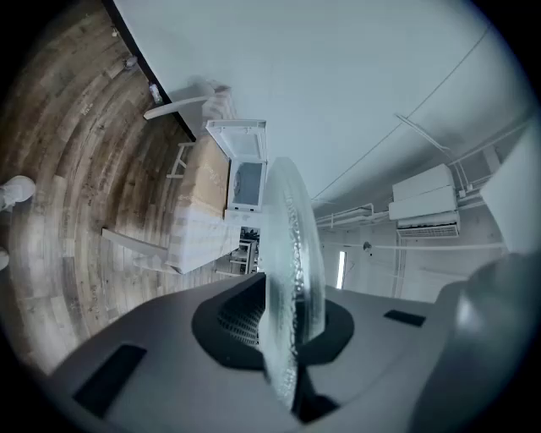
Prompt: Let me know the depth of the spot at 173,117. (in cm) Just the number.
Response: 90.9

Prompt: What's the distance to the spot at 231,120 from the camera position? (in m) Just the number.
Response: 0.416

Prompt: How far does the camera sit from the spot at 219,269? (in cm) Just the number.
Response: 273.7

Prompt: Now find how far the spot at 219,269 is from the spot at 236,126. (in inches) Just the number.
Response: 119.2

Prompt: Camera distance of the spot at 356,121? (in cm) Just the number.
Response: 82.4

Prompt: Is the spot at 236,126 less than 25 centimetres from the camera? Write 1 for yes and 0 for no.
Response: 0

